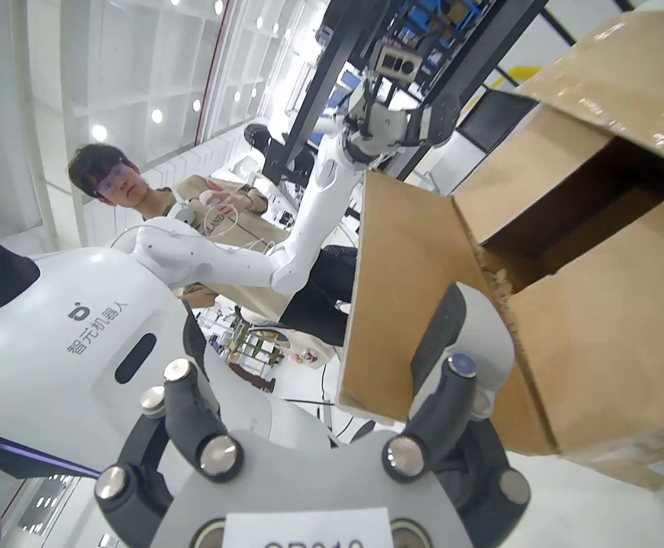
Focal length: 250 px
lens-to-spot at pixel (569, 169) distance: 18 cm
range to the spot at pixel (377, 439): 6 cm
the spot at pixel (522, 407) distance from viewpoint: 14 cm
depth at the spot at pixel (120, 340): 29 cm
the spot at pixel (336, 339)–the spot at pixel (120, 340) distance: 83 cm
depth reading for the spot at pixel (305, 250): 60 cm
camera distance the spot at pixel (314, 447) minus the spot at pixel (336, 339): -54 cm
